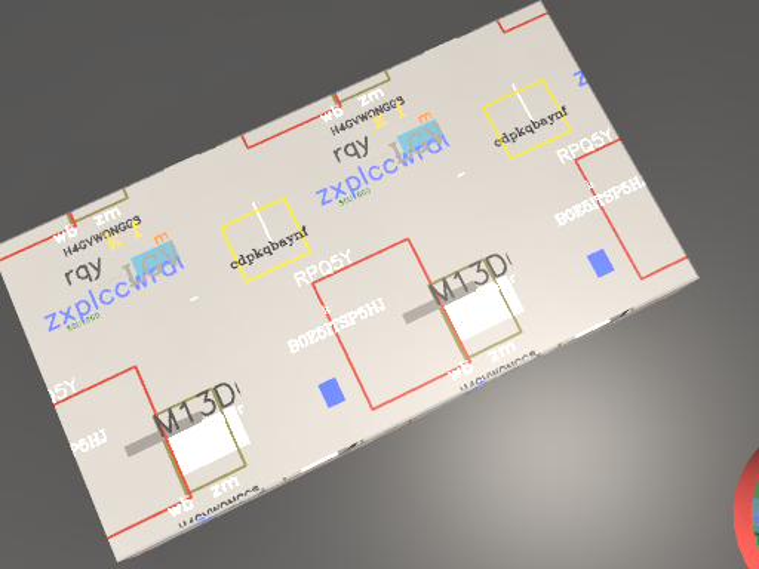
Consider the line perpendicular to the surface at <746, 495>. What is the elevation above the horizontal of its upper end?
0 degrees
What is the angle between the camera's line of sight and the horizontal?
78 degrees
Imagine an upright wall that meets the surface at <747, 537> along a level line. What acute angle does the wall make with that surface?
0 degrees
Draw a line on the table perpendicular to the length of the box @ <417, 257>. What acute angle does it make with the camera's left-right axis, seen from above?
66 degrees
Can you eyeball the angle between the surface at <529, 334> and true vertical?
90 degrees
